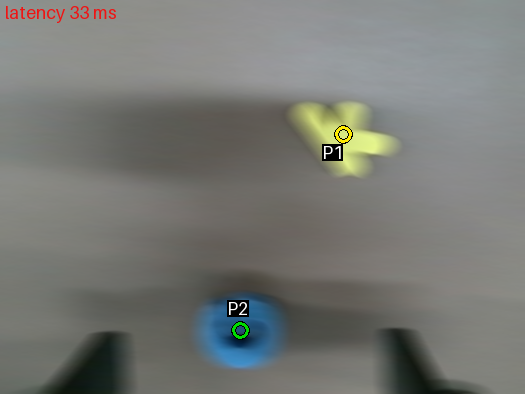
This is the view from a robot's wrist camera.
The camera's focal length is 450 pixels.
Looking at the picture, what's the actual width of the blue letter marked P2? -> My estimate is 3.3cm.
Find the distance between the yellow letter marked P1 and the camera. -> 17.2cm from the camera.
